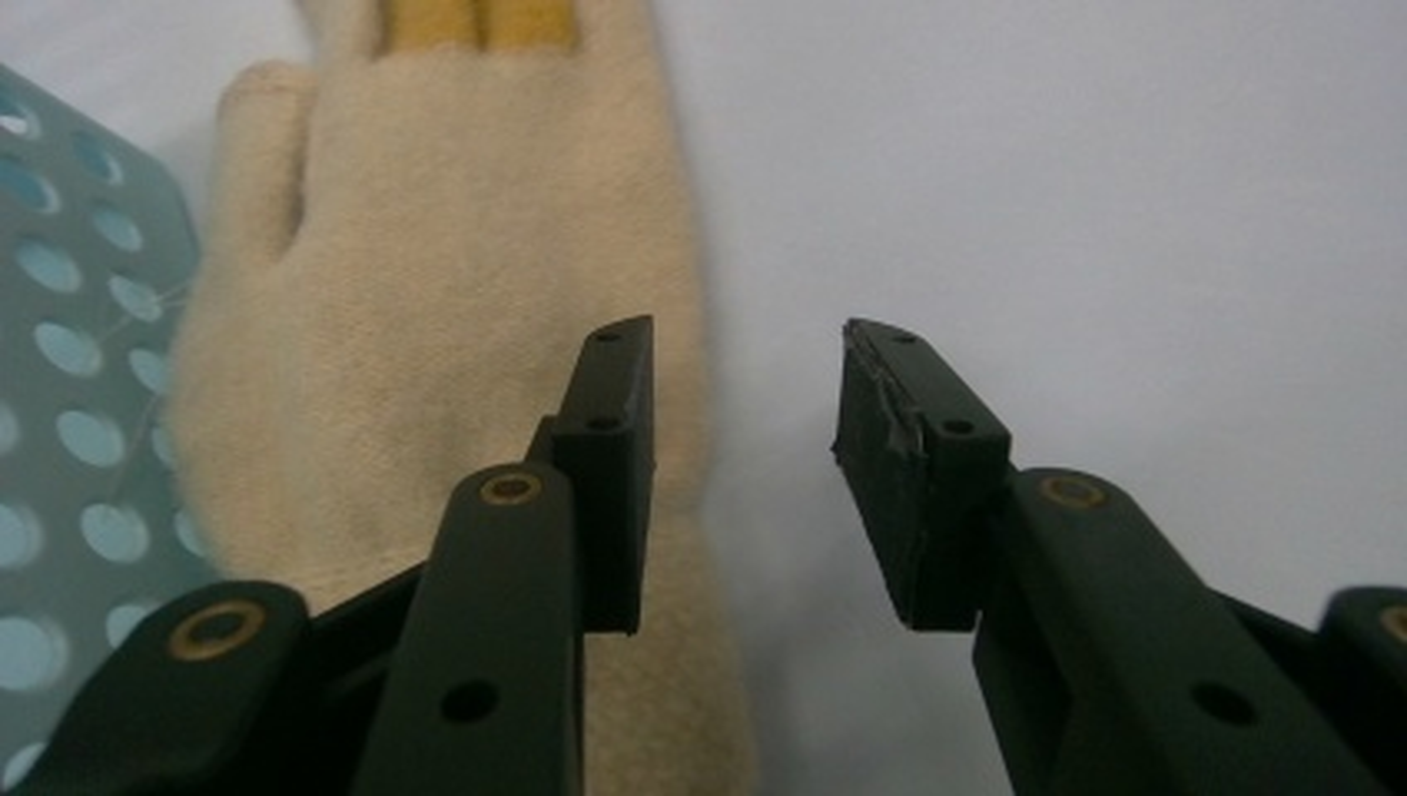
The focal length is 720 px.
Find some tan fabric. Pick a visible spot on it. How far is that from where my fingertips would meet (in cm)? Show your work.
Where the fingertips would meet: at (735, 367), depth ≈ 10.8 cm
Tan fabric: at (452, 223), depth ≈ 12.9 cm
Ahead = object depth - fingertip depth = 12.9 - 10.8 = 2.1 cm
Right of the fingertips ≈ -5.0 cm
Down from the fingertips ≈ -2.7 cm
Straight-line distance = √(ahead² + right² + down²) = √(2.1² + (-5.0)² + (-2.7)²) = 6.1 cm
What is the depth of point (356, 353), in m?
0.117
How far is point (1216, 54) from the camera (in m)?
0.137
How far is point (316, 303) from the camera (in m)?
0.118
